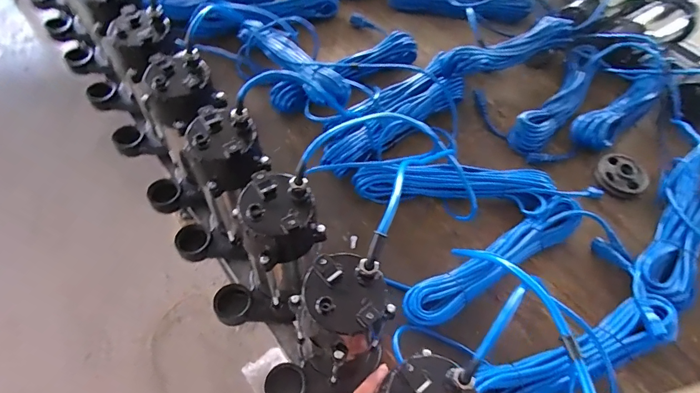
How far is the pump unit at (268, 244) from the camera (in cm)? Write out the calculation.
Opposite edges: (289, 174), (255, 321)
Real span ~ 19.4 cm
Span in pixels = sqrt((289 - 255)**2 + (321 - 174)**2) = 151 px
Focal length ~ 420 px
Depth = focal length * real span / span in pixels = 420 * 19.4 / 151 = 54.0 cm
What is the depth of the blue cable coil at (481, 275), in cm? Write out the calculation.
Opposite edges: (404, 316), (579, 208)
Real span ~ 32.8 cm
Span in pixels = sqrt((579 - 404)**2 + (316 - 208)**2) = 206 px
Depth = focal length * real span / span in pixels = 420 * 32.8 / 206 = 66.9 cm
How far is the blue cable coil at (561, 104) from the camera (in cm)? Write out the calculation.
Opposite edges: (597, 50), (517, 151)
Real span ~ 26.8 cm
Span in pixels = sqrt((597 - 517)**2 + (151 - 50)**2) = 129 px
Depth = focal length * real span / span in pixels = 420 * 26.8 / 129 = 87.3 cm
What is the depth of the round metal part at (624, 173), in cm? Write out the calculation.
Opposite edges: (599, 159), (642, 193)
Real span ~ 10.2 cm
Span in pixels = sqrt((642 - 599)**2 + (193 - 159)**2) = 55 px
Depth = focal length * real span / span in pixels = 420 * 10.2 / 55 = 77.9 cm
